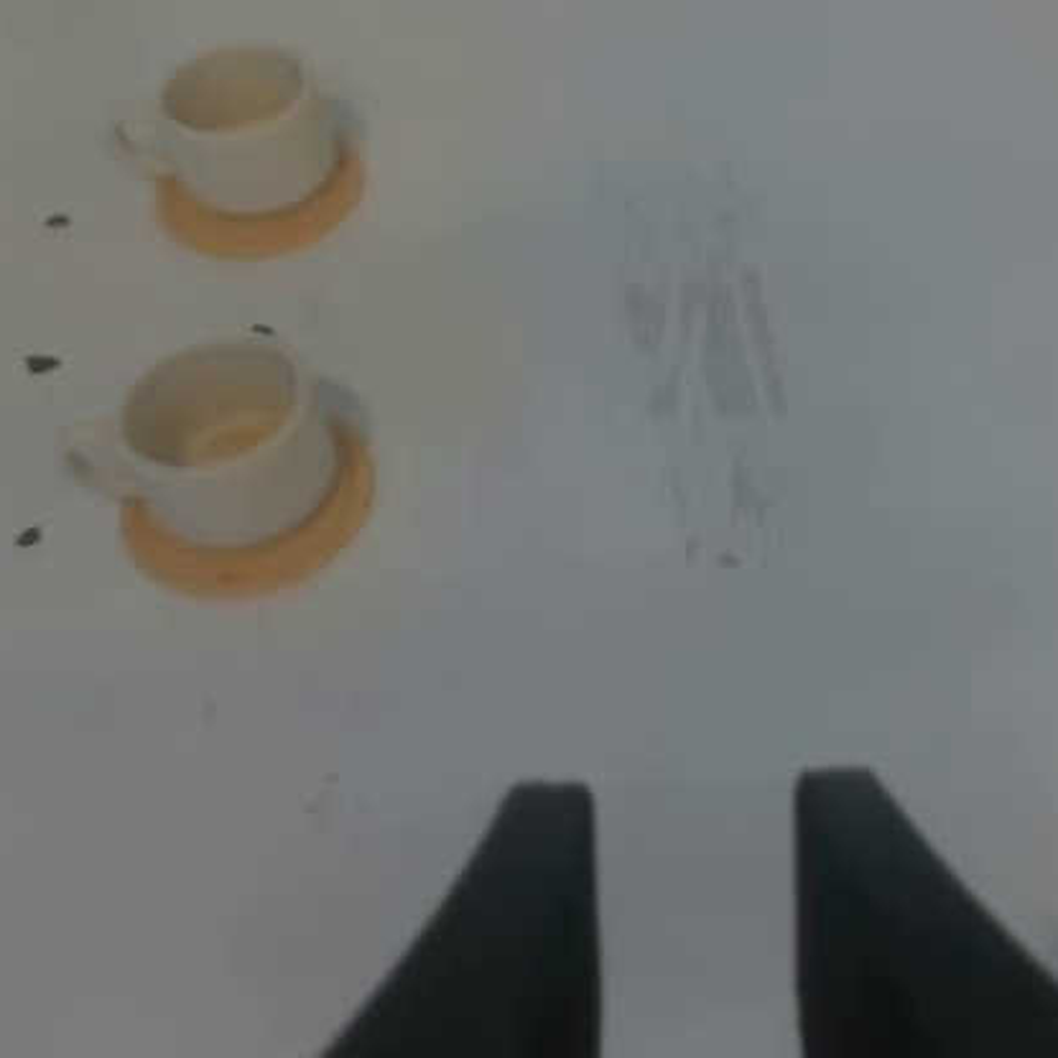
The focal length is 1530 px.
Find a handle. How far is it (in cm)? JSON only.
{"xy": [90, 447], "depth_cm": 42.7}
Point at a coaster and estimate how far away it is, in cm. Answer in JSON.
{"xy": [263, 567], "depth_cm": 42.1}
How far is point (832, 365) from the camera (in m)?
0.460
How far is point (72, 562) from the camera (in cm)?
43.4
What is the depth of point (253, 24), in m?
0.607
